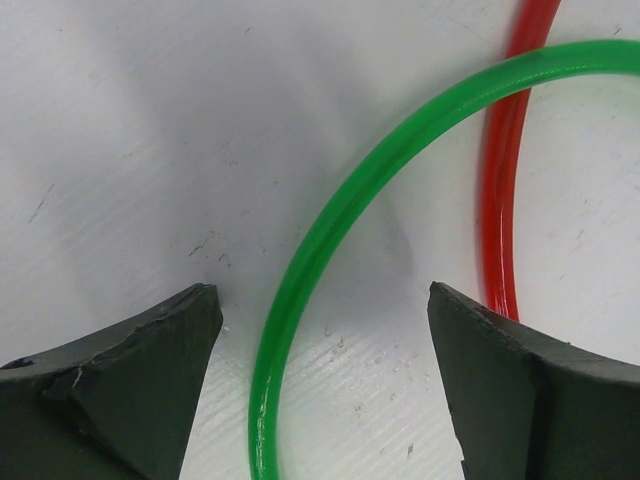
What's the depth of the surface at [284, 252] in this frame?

Roughly 15.4 cm.

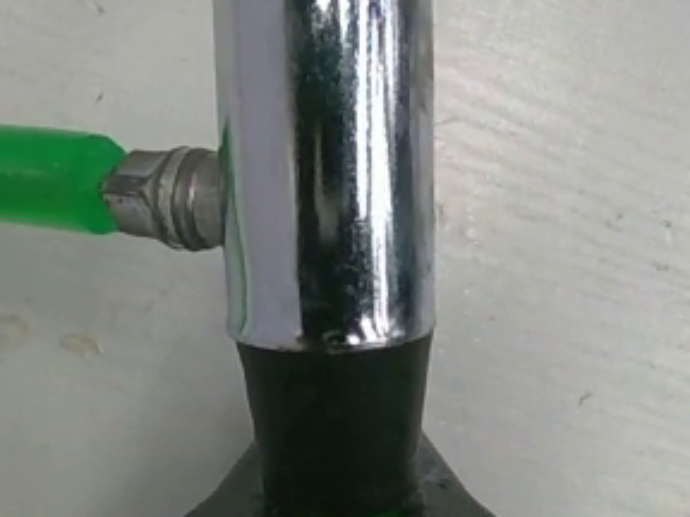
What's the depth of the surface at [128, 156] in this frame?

Roughly 10.5 cm.

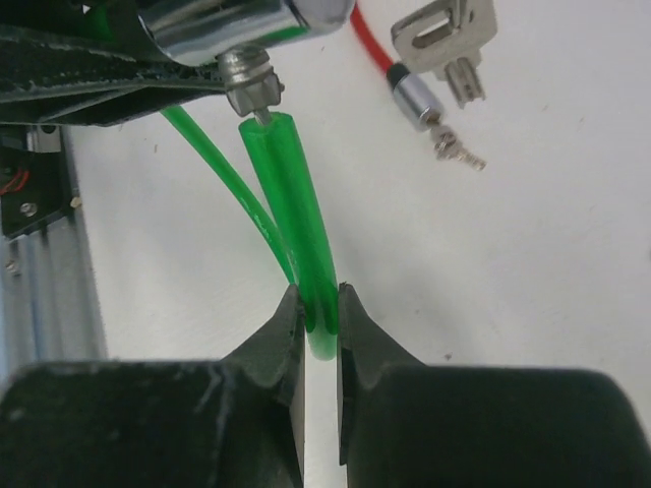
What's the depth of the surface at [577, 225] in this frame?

Roughly 27.2 cm.

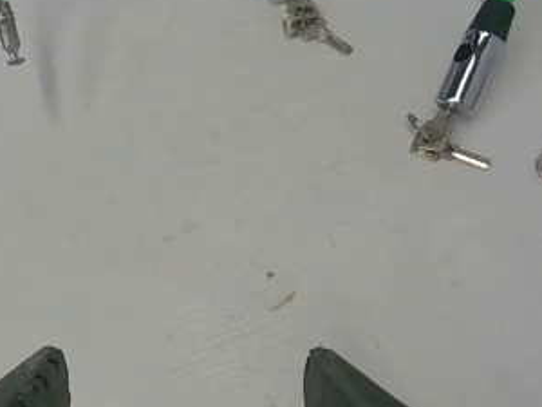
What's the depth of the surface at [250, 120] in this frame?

Roughly 41.2 cm.

